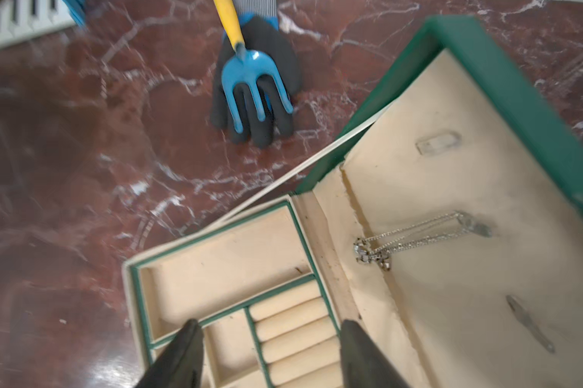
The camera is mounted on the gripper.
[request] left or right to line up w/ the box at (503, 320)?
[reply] right
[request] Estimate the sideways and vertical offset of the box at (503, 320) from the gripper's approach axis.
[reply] right: 0.110 m, down: 0.021 m
